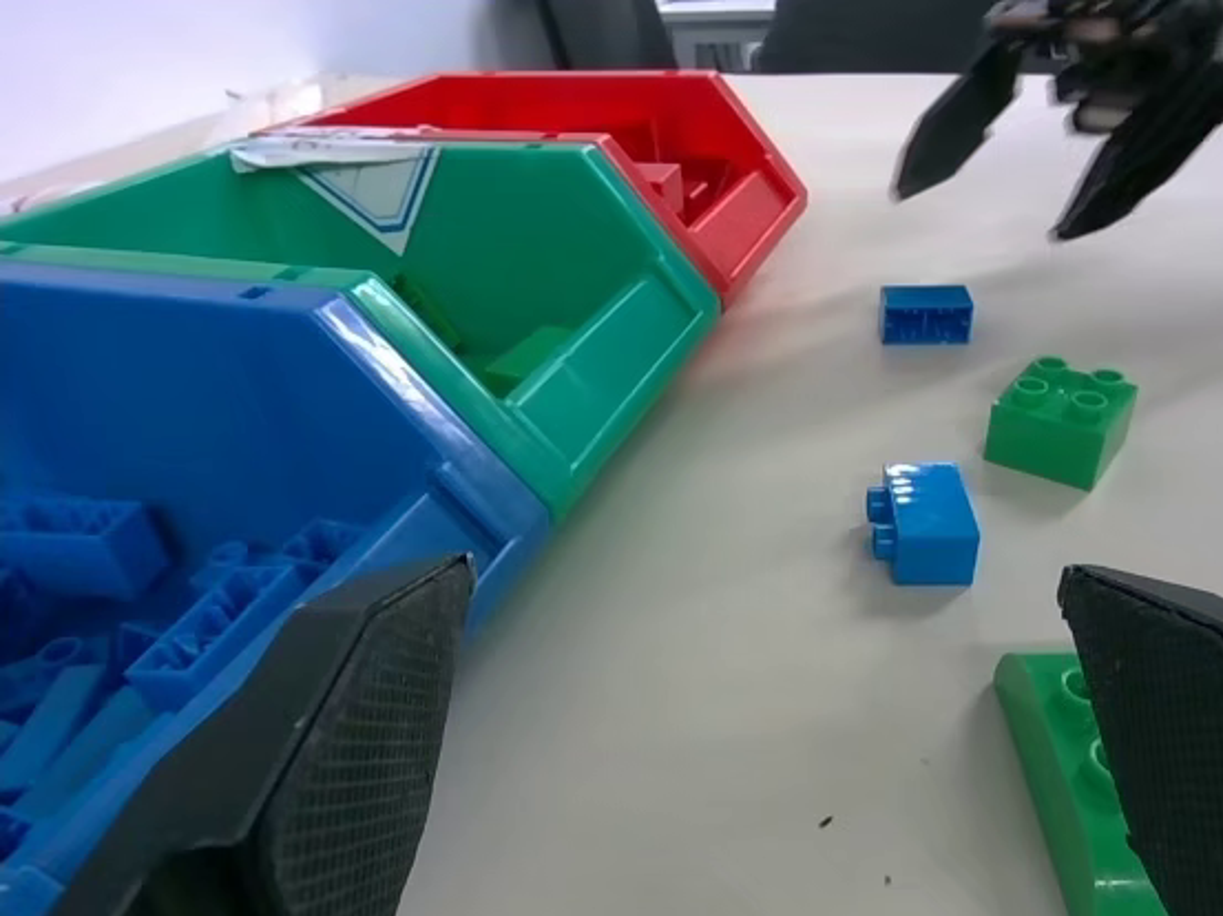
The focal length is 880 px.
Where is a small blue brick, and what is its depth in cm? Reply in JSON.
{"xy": [921, 509], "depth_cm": 21.1}
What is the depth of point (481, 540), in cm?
17.4
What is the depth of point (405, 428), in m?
0.171
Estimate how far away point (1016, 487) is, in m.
0.242
